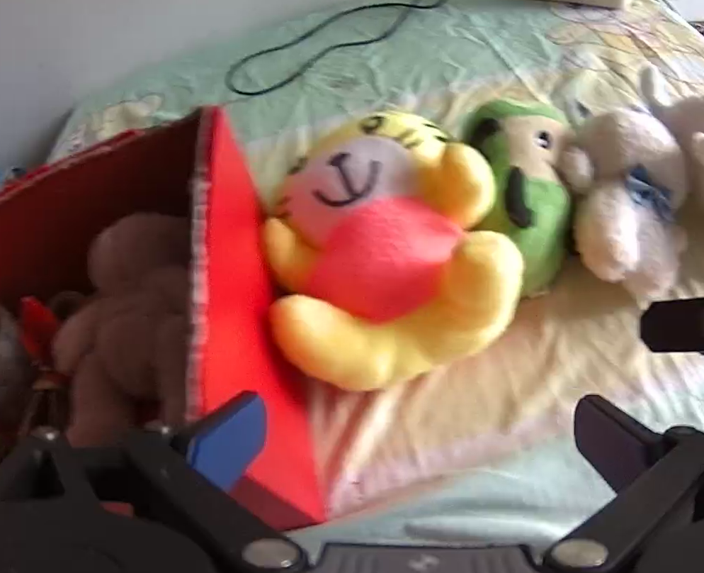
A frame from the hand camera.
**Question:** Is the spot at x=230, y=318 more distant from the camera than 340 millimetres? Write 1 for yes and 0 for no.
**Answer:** 0

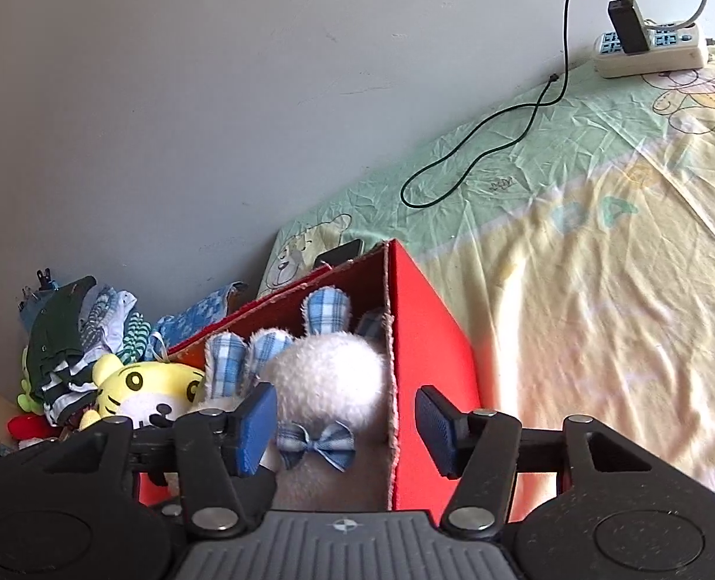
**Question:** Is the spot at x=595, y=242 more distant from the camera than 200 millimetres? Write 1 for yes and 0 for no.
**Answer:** 1

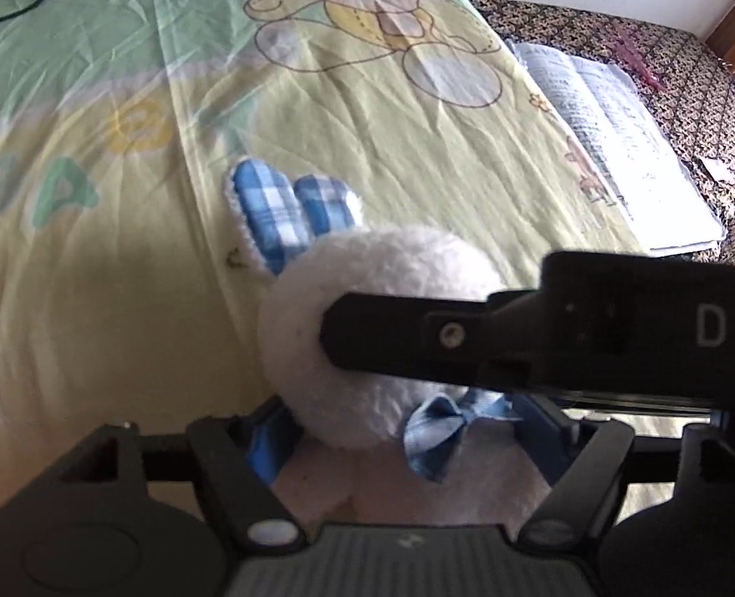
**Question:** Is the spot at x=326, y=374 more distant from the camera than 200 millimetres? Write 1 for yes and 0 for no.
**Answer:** 0

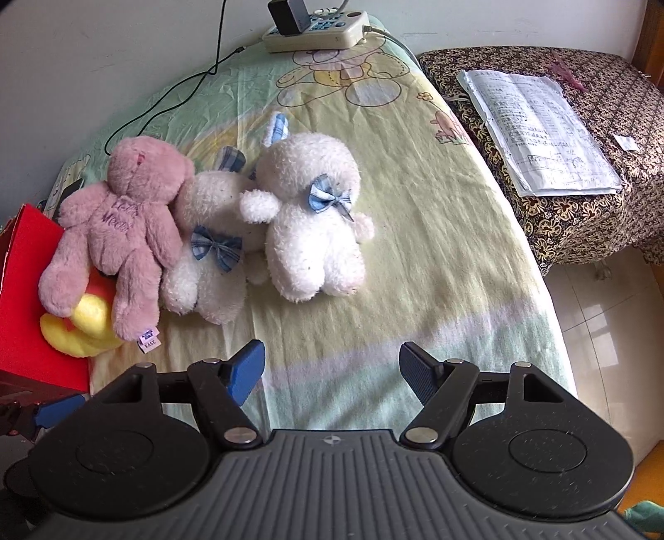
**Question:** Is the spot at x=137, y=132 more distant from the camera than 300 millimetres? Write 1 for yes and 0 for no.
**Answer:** 1

